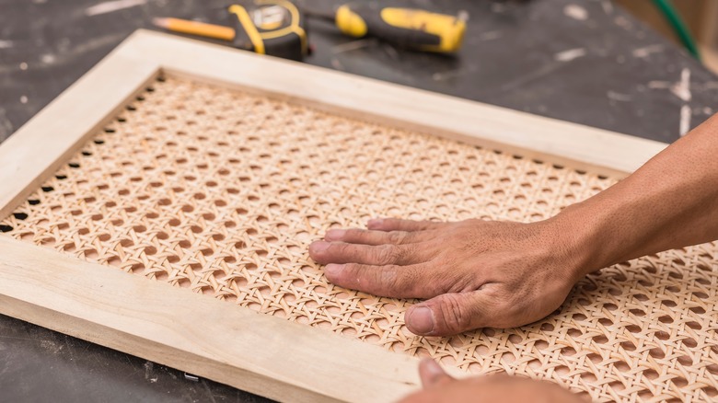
1. Which one is more distant from the lens: the pencil @ (195, 28) or pixel (225, 318)?
The pencil @ (195, 28).
2. What's the straight distance from pixel (209, 33) over to the pencil @ (195, 28)?
It comes to 0.7 in.
3. How far does pixel (277, 29) sit from pixel (139, 79)?
That's roughly 5.9 in.
4. Taking 80 in as the threshold, is pixel (277, 29) beyond it from the camera?
no
5. What's the z-distance of pixel (209, 33) from the camera?
Roughly 40.2 in.
